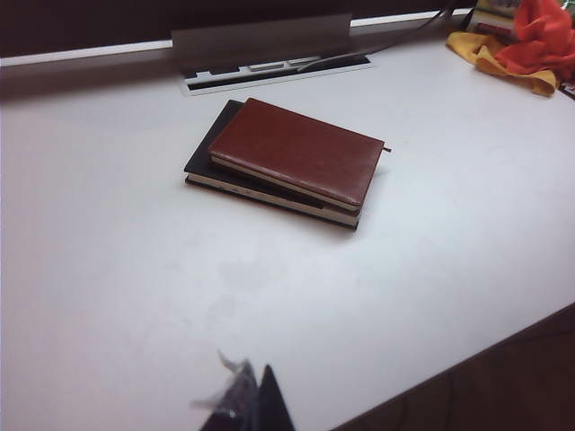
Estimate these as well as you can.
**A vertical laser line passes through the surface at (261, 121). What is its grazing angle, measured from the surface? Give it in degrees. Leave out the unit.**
89

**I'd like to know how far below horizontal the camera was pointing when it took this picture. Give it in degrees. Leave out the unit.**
50

